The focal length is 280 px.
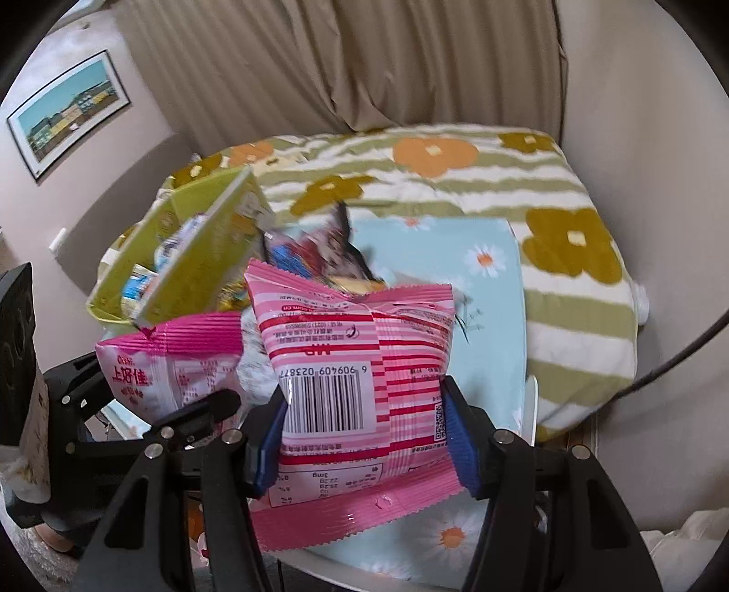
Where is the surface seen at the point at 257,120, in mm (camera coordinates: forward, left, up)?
(1132, 555, 984)

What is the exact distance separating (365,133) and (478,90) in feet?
1.85

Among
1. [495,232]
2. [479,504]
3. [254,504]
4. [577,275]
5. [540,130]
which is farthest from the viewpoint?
[540,130]

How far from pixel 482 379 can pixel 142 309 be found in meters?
0.36

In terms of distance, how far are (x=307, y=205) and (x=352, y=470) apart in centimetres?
83.8

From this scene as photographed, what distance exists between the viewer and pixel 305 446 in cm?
8.5

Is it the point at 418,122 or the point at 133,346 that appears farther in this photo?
the point at 418,122

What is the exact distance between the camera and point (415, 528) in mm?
175

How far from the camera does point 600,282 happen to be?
42.3cm

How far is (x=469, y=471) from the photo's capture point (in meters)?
0.07

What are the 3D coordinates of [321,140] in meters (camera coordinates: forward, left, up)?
(1.141, 0.200, 0.799)

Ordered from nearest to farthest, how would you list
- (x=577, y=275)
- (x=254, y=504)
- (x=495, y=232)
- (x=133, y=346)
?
(x=254, y=504), (x=133, y=346), (x=495, y=232), (x=577, y=275)

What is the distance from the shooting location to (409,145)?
2.805 ft

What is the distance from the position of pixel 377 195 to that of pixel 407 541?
2.533 feet

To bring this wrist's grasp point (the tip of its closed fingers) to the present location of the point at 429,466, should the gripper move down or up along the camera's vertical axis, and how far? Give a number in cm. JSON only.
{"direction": "down", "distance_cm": 3.1}

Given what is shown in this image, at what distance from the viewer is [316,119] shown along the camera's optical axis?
3.681 ft

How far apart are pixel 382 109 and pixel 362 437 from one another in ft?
4.46

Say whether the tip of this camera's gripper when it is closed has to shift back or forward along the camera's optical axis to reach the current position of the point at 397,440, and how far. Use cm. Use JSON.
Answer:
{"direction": "back", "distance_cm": 3.5}

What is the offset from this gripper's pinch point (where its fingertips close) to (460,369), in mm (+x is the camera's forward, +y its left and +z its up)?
(119, -89, -19)

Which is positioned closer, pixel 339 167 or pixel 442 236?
pixel 442 236

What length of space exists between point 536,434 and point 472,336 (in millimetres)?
399

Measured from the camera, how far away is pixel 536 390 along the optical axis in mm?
180

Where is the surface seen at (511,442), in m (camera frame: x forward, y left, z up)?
(0.070, -0.045, -0.040)

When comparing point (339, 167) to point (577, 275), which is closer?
point (577, 275)

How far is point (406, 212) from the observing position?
695 mm

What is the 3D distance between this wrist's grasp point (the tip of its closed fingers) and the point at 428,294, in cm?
5.3

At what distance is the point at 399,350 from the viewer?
104mm
